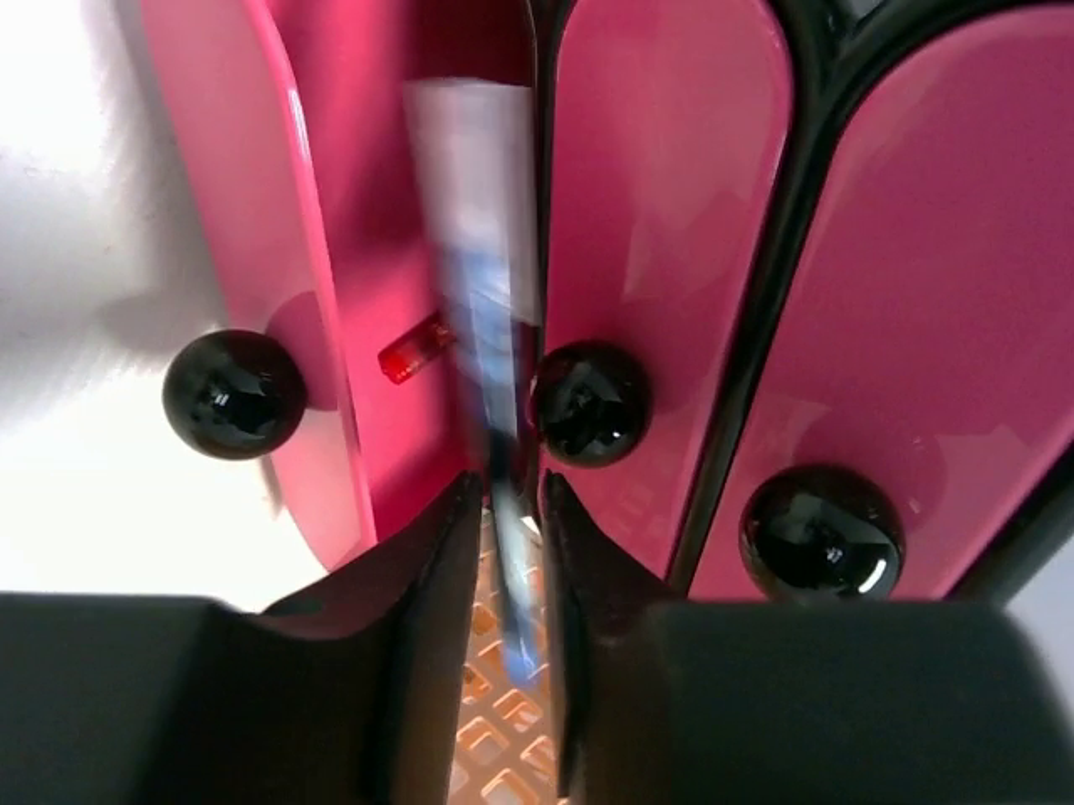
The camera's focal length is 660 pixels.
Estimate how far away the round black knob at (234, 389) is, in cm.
15.1
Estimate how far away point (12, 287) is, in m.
0.135
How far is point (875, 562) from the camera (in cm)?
12.0
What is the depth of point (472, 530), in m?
0.130
